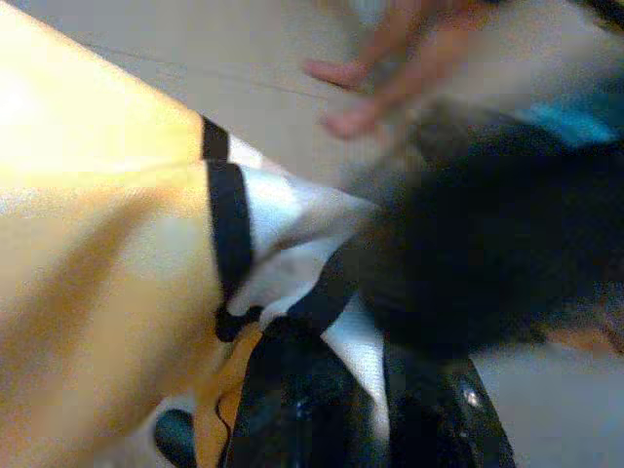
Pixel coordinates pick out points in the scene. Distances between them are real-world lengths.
The distance of point (x=222, y=368) from point (x=446, y=413) is about 52 millimeters.
The range from the camera to point (x=254, y=223) is 75 millimeters.
Of point (x=194, y=211) and point (x=222, y=368), the one with the larger depth is point (x=222, y=368).
As the crow flies, point (x=194, y=211) to point (x=254, y=223) is 11 millimeters.
Looking through the camera, point (x=115, y=206) is about 66 millimeters away.
The real-world distance between point (x=115, y=206) and point (x=320, y=321) is approximately 39 millimeters.
From the viewpoint of this photo, point (x=339, y=300) is 67 millimeters away.
